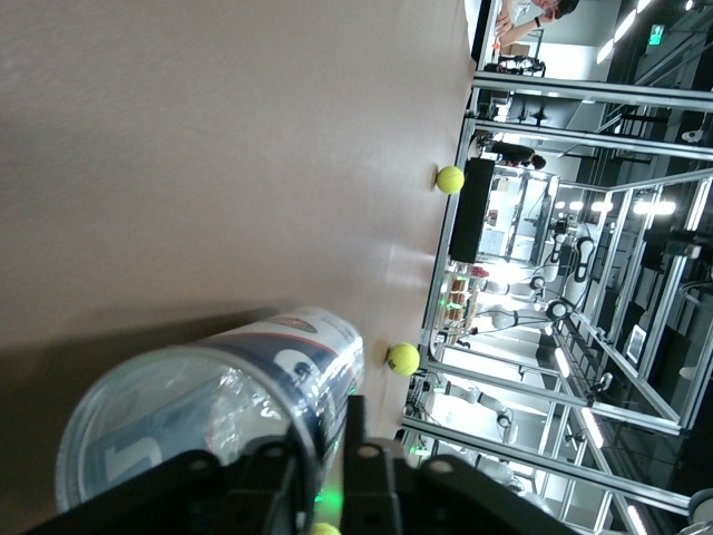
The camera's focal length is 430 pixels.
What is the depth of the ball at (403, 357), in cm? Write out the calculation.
Actual size ≈ 6.8 cm
Edge pixels: (403, 342), (403, 376)
Apparent size = 376 − 342 = 34 px
Distance = focal length × actual size ÷ apparent size = 430 × 6.8 ÷ 34 = 86.0 cm
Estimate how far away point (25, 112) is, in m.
0.122
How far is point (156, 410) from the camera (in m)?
0.174
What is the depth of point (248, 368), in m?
0.151
